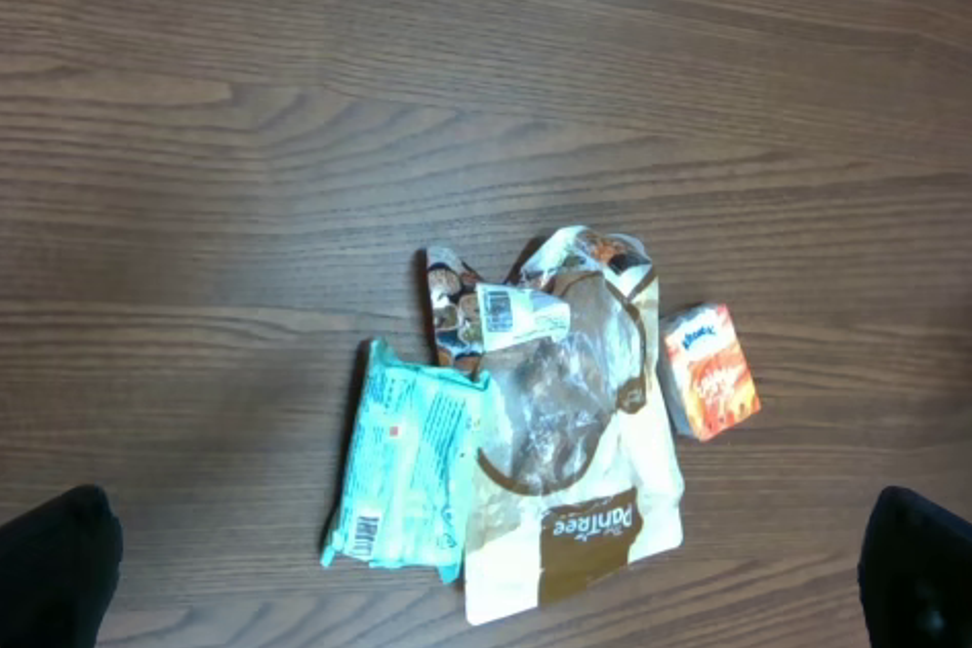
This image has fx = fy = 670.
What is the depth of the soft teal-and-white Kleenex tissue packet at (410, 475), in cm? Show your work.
True size ≈ 11.3 cm
Edge pixels: (390, 567), (435, 369)
Size in the image = √((435 - 390)² + (567 - 369)²) = 203 px
Depth = focal length · true size / size in the image = 670 · 11.3 / 203 = 37.3 cm
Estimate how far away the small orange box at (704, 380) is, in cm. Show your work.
True size ≈ 7.9 cm
Edge pixels: (681, 314), (723, 430)
Size in the image = √((723 - 681)² + (430 - 314)²) = 123 px
Depth = focal length · true size / size in the image = 670 · 7.9 / 123 = 43.0 cm
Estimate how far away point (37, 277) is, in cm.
33.6
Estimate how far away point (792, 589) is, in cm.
46.1
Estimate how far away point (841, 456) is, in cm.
47.4
